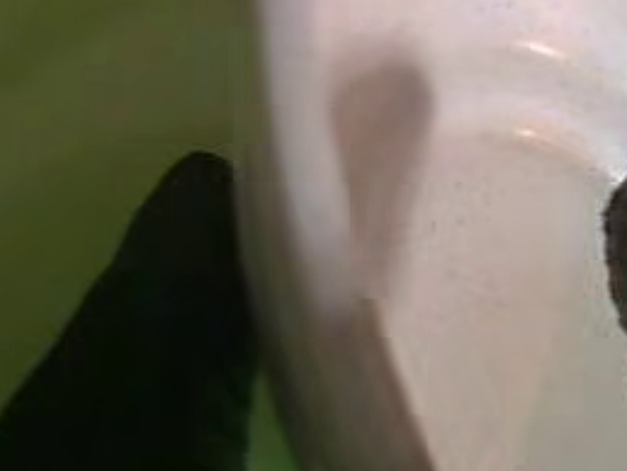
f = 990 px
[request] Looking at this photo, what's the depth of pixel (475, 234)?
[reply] 14.4 centimetres
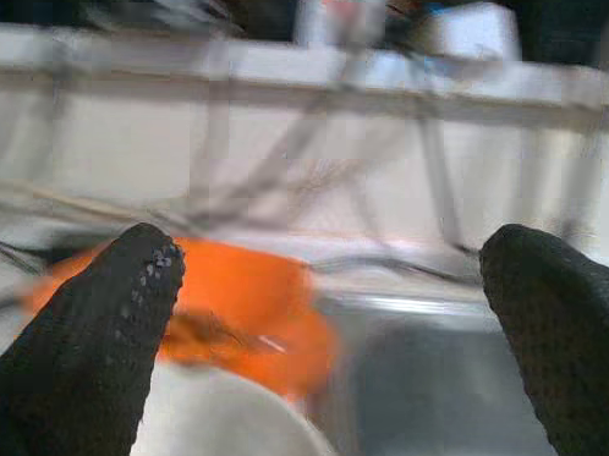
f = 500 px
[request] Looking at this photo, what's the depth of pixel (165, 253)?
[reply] 9.0 centimetres
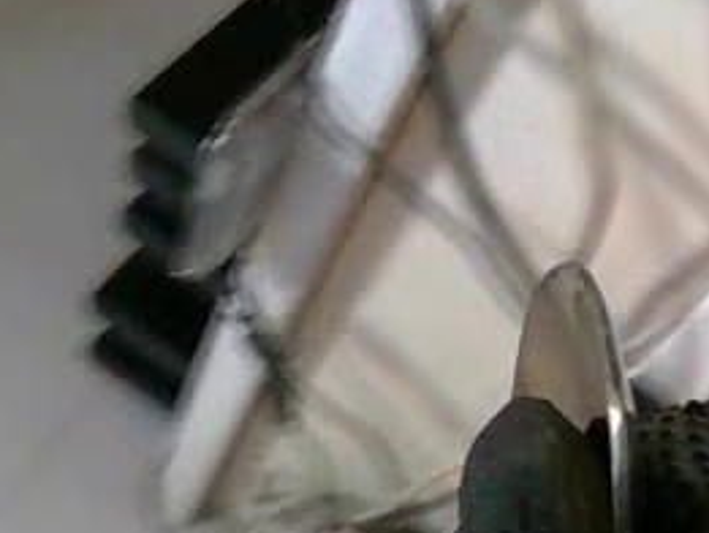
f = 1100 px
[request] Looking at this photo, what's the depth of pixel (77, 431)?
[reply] 93.4 centimetres
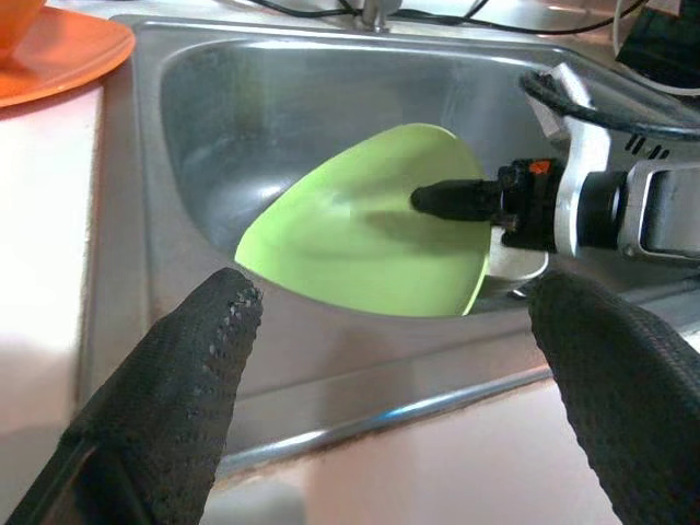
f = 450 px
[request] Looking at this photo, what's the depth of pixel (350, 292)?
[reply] 34.6 centimetres
